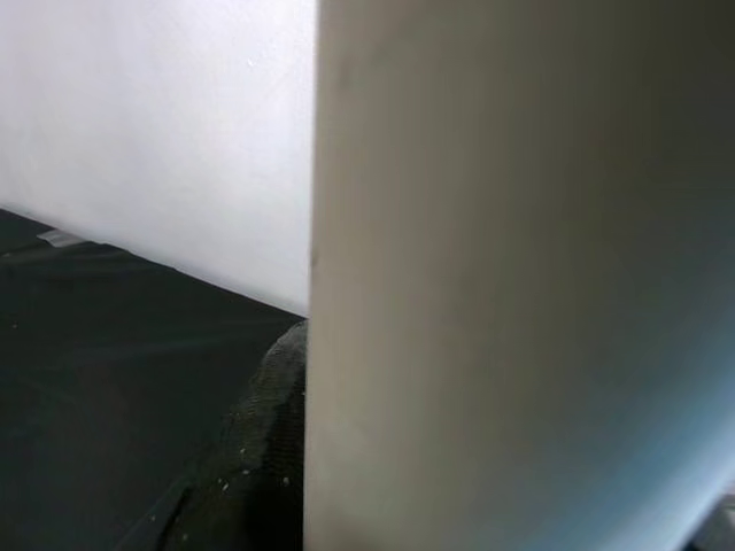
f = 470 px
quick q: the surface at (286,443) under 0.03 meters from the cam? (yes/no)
No.
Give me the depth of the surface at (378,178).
Approximately 4.2 centimeters.
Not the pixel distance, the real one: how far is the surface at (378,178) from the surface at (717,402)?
It's about 3.9 centimeters.
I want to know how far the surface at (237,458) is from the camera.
The surface at (237,458) sits about 6.3 centimeters away.
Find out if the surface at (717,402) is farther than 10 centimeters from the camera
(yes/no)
No.
